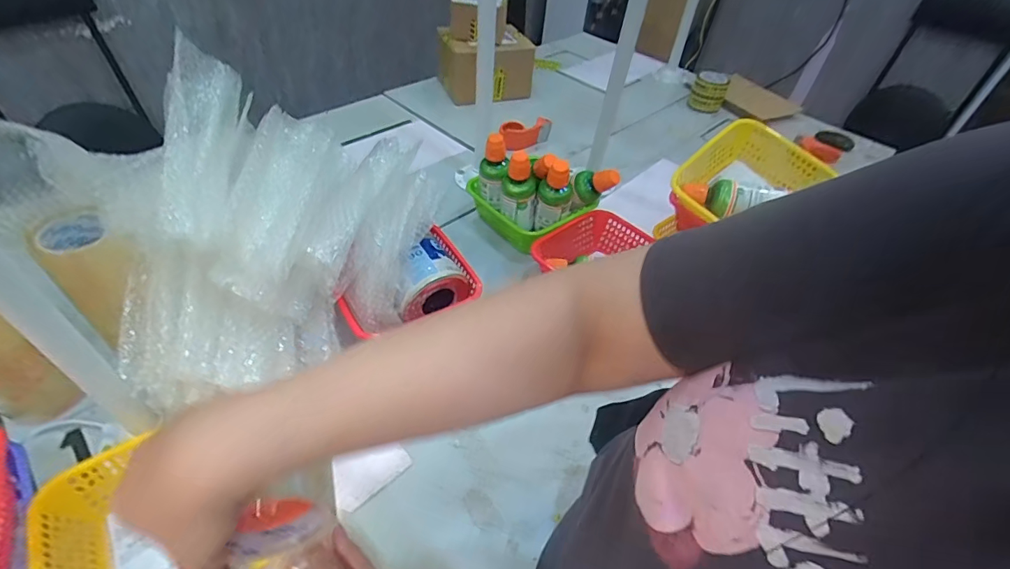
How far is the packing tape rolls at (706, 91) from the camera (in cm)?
159.9
